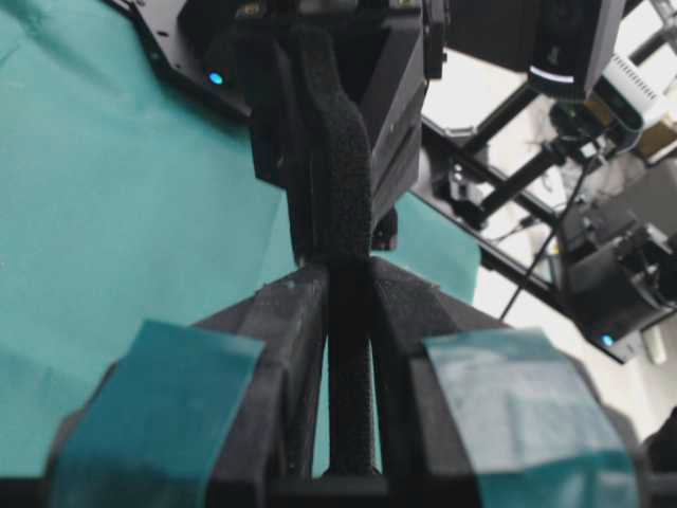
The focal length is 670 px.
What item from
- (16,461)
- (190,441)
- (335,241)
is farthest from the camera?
(16,461)

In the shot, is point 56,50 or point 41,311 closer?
point 41,311

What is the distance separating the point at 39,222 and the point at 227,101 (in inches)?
8.97

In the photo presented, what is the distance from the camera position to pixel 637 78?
19.93 inches

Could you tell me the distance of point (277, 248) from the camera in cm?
52.9

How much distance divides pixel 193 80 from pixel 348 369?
46.5 cm

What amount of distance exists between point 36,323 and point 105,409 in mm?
330

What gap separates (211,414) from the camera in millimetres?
69

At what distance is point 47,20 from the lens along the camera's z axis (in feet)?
1.697

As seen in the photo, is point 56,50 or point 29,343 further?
point 56,50

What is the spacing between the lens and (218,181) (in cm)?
53.3

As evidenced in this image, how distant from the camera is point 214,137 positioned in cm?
56.6

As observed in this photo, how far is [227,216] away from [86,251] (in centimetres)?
12.5

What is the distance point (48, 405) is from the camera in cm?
34.3

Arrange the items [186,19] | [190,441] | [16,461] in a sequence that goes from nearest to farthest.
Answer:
1. [190,441]
2. [16,461]
3. [186,19]

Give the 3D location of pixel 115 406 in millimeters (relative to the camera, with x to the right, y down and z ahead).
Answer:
(-22, 16, 69)

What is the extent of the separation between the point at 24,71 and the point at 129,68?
0.312ft

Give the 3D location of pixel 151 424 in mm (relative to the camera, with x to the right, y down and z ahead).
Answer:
(-17, 17, 66)

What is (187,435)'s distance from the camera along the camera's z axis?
2.56 inches

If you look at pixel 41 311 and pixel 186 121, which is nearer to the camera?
pixel 41 311

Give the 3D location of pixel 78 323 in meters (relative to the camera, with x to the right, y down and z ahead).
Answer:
(-0.142, 0.042, 0.383)

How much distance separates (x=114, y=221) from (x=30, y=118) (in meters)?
0.092

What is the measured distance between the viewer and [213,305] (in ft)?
1.484
